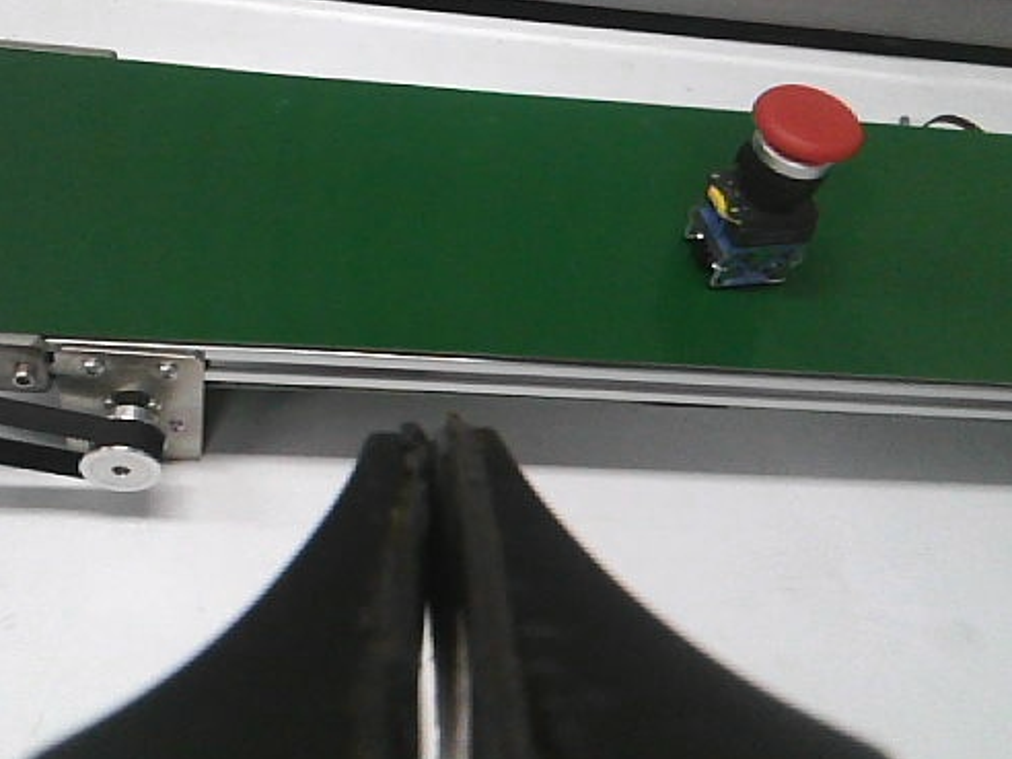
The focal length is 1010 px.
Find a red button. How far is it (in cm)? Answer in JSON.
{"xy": [809, 126], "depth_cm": 35.0}
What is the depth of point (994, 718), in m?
0.368
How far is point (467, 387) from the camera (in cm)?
36.6
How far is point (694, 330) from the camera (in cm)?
37.8
